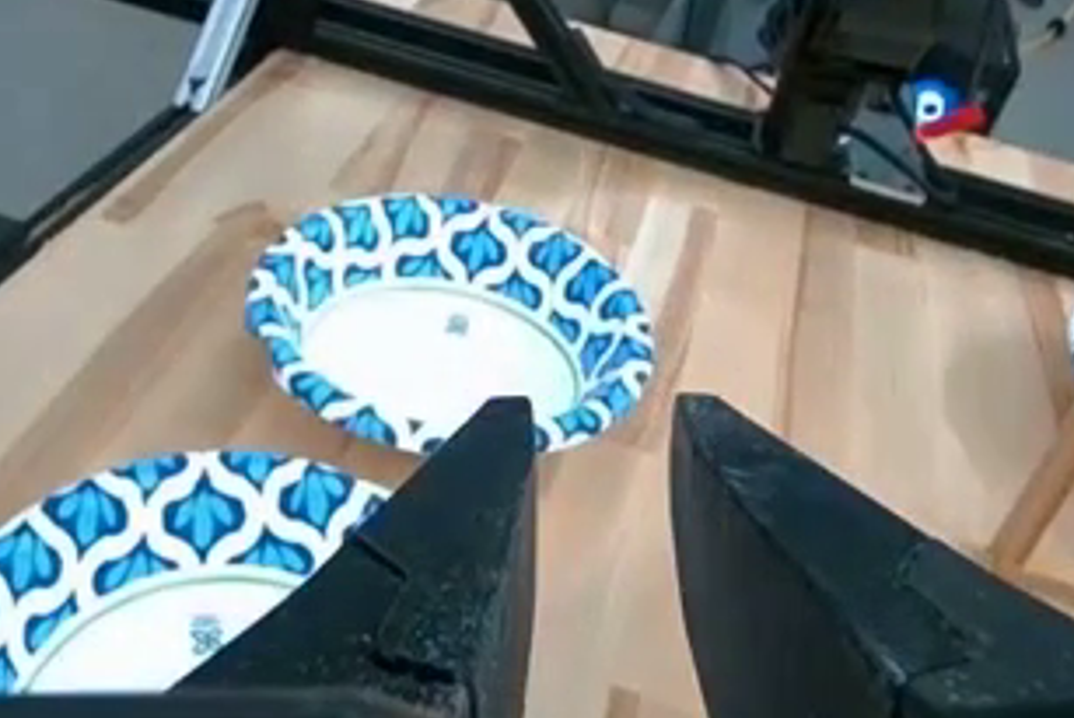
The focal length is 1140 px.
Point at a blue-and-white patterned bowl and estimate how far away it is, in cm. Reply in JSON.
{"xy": [435, 302], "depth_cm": 58.4}
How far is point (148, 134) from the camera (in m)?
0.669
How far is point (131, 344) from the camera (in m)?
0.518
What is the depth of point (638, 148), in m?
0.767
